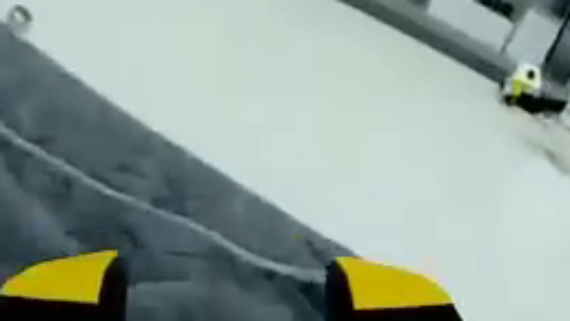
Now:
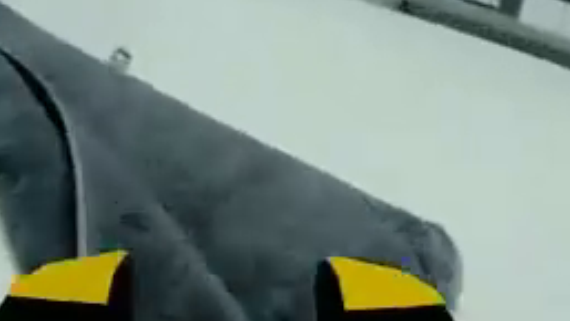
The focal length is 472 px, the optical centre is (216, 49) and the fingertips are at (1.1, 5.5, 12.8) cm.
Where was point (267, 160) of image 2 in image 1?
[185, 169]
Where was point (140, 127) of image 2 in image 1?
[41, 114]
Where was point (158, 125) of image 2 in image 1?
[62, 113]
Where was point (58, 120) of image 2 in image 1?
out of view
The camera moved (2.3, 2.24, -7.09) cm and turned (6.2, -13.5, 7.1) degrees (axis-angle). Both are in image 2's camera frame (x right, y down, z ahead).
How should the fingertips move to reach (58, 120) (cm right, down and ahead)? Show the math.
Match in image 1: out of view, so can't triangulate
Depth ≈ 28.2 cm
Right of the camera ≈ -9.9 cm
Down from the camera ≈ 4.5 cm
Offset = (right, down, depth) - fingertips = (-9.9, 4.5, 28.2) - (1.1, 5.5, 12.8) = (-11.0, -1.0, 15.4) cm
If I closed now, would that point be between the fingertips? no
